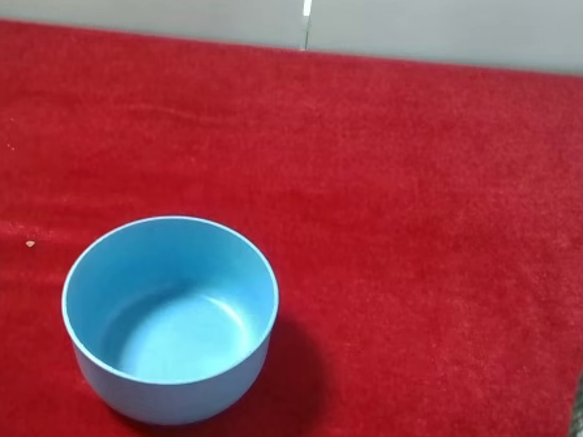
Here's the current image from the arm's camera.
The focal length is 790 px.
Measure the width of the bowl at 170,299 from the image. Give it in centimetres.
10.5 cm

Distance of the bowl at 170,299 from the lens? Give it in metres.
0.459 m

